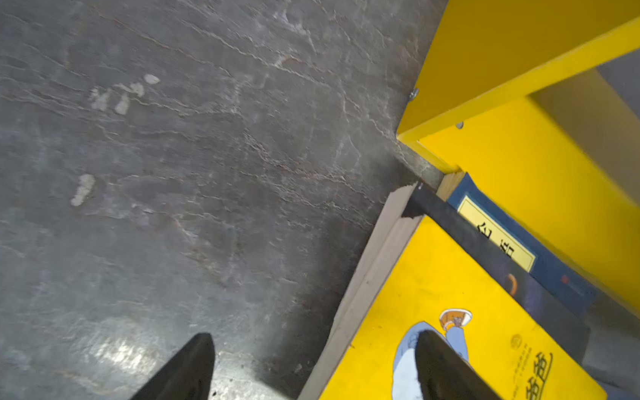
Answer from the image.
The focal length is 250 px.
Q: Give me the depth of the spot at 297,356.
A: 16.8 cm
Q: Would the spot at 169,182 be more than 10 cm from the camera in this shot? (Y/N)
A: Y
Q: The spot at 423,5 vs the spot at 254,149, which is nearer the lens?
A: The spot at 254,149
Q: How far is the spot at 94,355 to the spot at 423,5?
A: 33.1 cm
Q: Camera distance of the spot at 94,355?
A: 12.9 cm
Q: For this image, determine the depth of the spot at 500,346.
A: 16.7 cm
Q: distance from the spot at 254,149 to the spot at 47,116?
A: 10.8 cm
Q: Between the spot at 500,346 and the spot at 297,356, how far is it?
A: 13.0 cm
